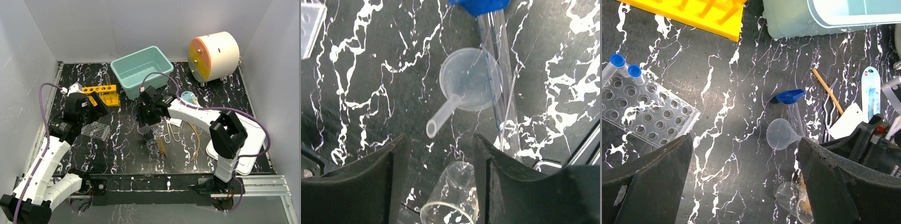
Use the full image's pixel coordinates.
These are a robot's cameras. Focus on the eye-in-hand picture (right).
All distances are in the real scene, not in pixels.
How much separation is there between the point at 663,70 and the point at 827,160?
285 millimetres

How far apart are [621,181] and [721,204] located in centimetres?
32.0

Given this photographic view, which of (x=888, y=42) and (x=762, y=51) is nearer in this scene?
(x=762, y=51)

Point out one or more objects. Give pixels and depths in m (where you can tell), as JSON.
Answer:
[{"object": "pale teal plastic bin", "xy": [795, 23], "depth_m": 0.306}, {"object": "yellow holed tube rack", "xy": [693, 16], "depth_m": 0.312}, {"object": "clear plastic well rack", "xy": [636, 110]}, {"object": "slim pale blue packet", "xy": [870, 91], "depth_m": 0.536}]

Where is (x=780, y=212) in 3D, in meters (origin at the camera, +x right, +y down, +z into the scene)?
(0.059, 0.206, 0.411)

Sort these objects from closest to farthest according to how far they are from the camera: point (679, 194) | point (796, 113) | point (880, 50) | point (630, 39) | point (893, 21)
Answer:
1. point (679, 194)
2. point (630, 39)
3. point (893, 21)
4. point (796, 113)
5. point (880, 50)

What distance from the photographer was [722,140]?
35.2 centimetres

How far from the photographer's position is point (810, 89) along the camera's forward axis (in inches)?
17.49

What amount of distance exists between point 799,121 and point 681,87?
247 mm

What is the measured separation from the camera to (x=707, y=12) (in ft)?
0.978

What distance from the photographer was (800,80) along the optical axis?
16.96 inches

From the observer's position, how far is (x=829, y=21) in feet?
0.867

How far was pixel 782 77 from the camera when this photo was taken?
409mm

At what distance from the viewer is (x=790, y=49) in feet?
1.372

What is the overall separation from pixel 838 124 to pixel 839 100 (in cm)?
5.7

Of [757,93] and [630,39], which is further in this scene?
[757,93]

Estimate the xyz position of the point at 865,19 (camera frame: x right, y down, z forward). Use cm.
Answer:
(16.6, -13.4, 29.6)

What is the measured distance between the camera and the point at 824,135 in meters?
0.465
